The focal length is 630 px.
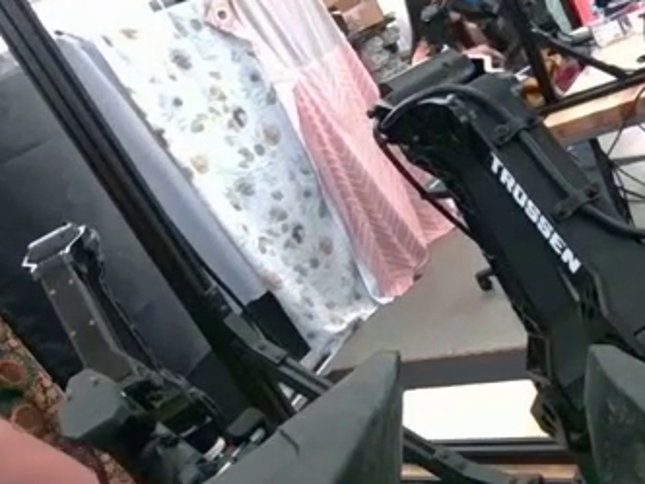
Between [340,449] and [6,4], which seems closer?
[340,449]

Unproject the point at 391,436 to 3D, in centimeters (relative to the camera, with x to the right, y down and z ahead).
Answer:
(1.0, 2.7, 8.6)

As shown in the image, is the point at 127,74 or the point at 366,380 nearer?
the point at 366,380

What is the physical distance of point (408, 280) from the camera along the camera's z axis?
3223 millimetres

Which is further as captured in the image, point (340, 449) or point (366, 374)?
point (366, 374)

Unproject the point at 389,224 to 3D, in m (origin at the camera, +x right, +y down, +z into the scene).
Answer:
(0.341, -0.086, 3.143)

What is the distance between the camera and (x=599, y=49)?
190.9 centimetres

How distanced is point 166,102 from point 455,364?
1.643 meters

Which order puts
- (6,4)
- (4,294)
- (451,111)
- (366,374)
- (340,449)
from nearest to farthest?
(340,449)
(366,374)
(451,111)
(6,4)
(4,294)

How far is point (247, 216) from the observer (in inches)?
116.58

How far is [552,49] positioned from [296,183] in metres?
1.562

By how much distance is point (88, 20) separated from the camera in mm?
2781

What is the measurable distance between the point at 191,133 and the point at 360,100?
3.375 ft

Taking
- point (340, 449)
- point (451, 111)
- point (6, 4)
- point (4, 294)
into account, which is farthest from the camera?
point (4, 294)

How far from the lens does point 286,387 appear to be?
2.309 feet

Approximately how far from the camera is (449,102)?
0.417 metres

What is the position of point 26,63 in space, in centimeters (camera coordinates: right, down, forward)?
(-27.1, -16.5, 64.6)

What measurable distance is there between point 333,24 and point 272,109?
740 mm

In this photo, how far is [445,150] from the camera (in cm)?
43.2

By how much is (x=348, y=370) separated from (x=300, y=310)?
1.381ft

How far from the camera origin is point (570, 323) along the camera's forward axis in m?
0.446

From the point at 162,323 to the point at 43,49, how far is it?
1.971 metres

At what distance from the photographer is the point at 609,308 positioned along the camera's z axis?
338mm
